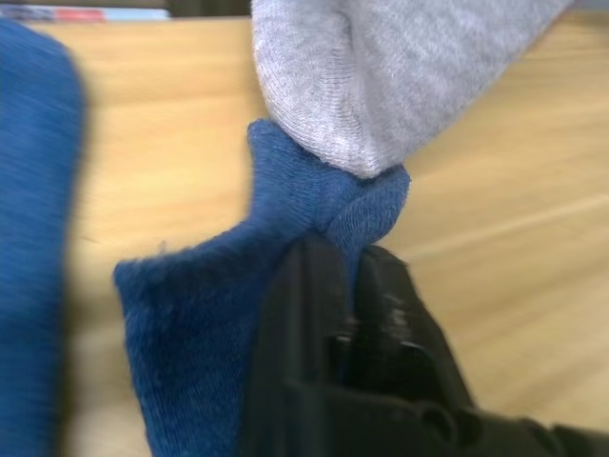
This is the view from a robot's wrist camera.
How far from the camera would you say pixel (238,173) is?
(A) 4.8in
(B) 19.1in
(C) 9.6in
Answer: A
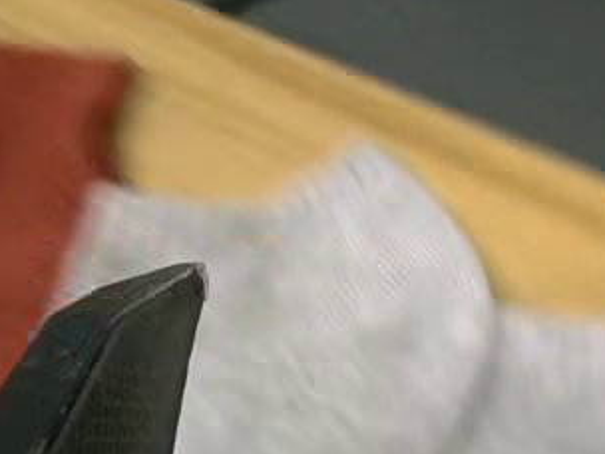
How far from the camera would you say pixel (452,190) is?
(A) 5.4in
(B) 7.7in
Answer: B
